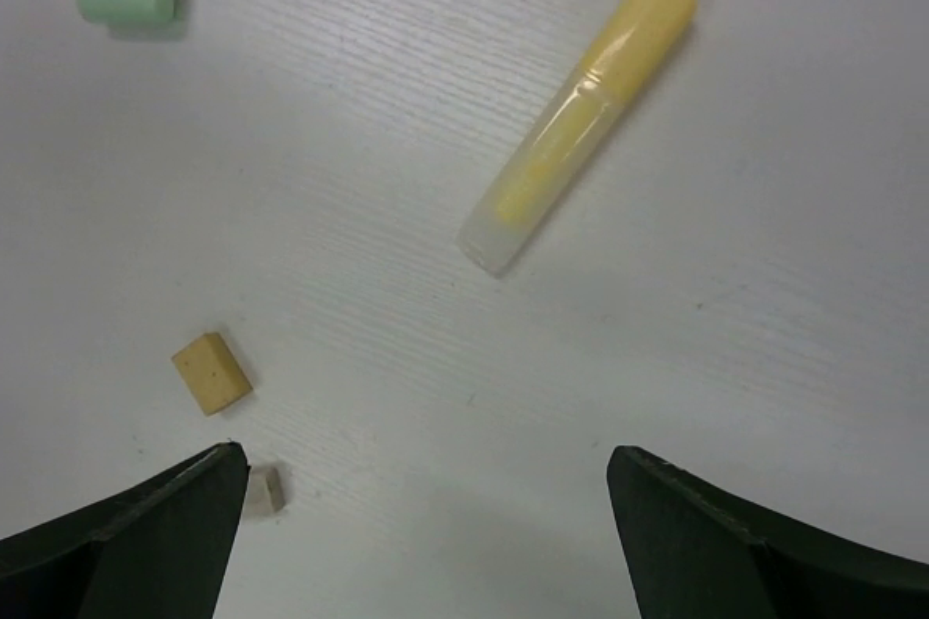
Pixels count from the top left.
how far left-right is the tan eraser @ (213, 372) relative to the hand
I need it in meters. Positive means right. -0.094
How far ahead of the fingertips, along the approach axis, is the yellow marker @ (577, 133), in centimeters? 13.2
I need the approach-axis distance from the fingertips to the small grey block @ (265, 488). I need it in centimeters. 6.2
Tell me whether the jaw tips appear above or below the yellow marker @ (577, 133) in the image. below
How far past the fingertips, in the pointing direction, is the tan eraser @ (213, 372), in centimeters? 9.8
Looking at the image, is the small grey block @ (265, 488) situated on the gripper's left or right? left
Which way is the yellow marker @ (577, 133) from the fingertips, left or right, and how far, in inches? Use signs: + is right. 2.2
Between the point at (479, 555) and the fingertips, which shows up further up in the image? the fingertips
